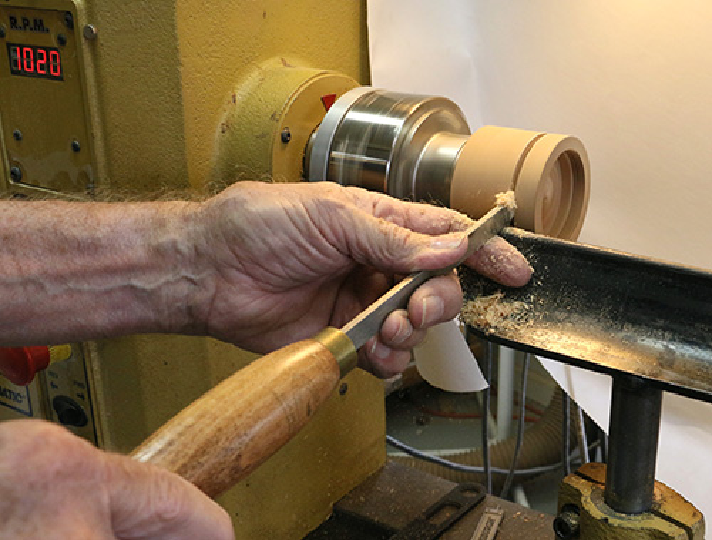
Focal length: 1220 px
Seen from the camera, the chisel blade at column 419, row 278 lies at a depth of 0.630 metres.
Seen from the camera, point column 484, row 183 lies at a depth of 0.674 metres.
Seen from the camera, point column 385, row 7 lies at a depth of 0.791 metres.
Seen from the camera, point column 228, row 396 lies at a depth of 0.510 metres.
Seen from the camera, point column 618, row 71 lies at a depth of 0.801 metres.
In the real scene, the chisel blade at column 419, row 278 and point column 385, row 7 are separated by 0.237 metres, point to point.
